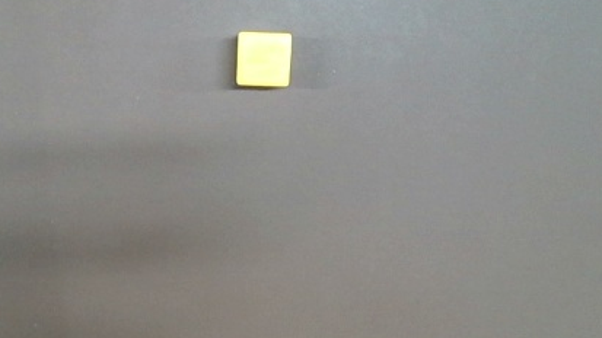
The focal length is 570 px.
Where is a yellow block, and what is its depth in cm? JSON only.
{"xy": [263, 53], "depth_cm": 53.8}
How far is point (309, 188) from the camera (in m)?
0.611
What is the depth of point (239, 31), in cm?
57.6
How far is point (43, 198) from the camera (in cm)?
61.9
